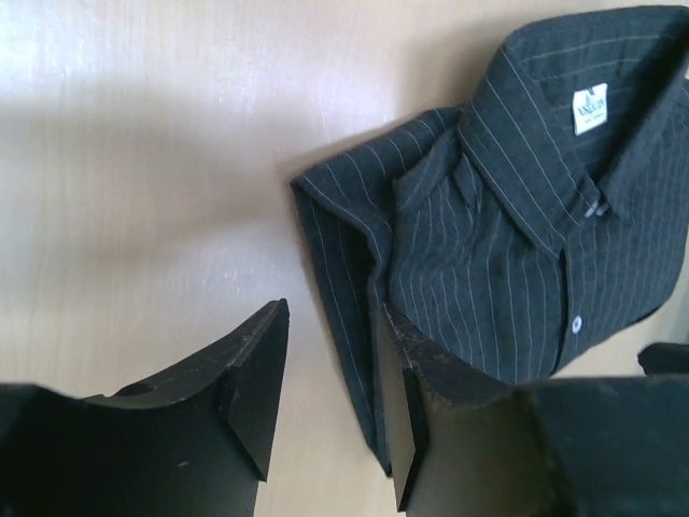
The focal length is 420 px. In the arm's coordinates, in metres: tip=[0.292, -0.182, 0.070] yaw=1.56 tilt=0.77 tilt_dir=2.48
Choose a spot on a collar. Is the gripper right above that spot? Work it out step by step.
Collar: pixel (515, 140)
Where the gripper would land: (268, 265)
Error right in the image ≈ 0.110 m
Error up in the image ≈ 0.057 m
Image right, in the arm's axes = (cos(yaw), sin(yaw)) = (cos(1.56), sin(1.56)) = (0.011, 1.000)
Image up, in the arm's axes = (-sin(yaw), cos(yaw)) = (-1.000, 0.011)
Move = error right * image right + error up * image up = 0.110 * (0.011, 1.000) + 0.057 * (-1.000, 0.011) = (-0.056, 0.111) m
Target = tip + move = (0.292, -0.182) + (-0.056, 0.111) = (0.236, -0.071) m
Distance to move = sqrt((-0.056)^2 + 0.111^2) = 0.124 m
Lined up (within 0.02 m)? 0.124 >= 0.02, so no
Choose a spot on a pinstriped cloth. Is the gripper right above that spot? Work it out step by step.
Pinstriped cloth: pixel (522, 237)
Where the gripper would land: (268, 265)
Error right in the image ≈ 0.144 m
Error up in the image ≈ 0.003 m
Image right, in the arm's axes = (cos(yaw), sin(yaw)) = (cos(1.56), sin(1.56)) = (0.011, 1.000)
Image up, in the arm's axes = (-sin(yaw), cos(yaw)) = (-1.000, 0.011)
Move = error right * image right + error up * image up = 0.144 * (0.011, 1.000) + 0.003 * (-1.000, 0.011) = (-0.001, 0.144) m
Target = tip + move = (0.292, -0.182) + (-0.001, 0.144) = (0.291, -0.038) m
Distance to move = sqrt((-0.001)^2 + 0.144^2) = 0.144 m
Lined up (within 0.02 m)? 0.144 >= 0.02, so no
